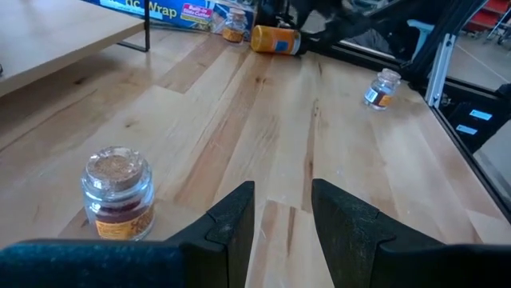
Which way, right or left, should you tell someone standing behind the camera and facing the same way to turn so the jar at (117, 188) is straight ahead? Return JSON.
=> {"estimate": "left"}
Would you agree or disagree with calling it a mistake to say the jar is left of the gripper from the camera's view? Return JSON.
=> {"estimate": "disagree"}
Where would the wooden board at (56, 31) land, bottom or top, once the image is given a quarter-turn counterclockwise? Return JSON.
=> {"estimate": "bottom"}
